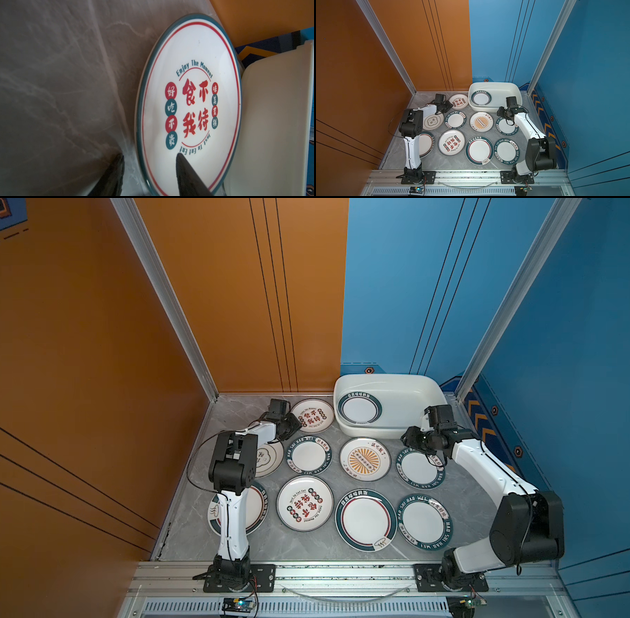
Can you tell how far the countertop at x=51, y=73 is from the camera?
0.066 meters
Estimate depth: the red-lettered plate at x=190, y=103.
0.147 meters
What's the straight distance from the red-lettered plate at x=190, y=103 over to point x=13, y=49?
0.152 meters
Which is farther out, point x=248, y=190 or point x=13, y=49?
Point x=248, y=190
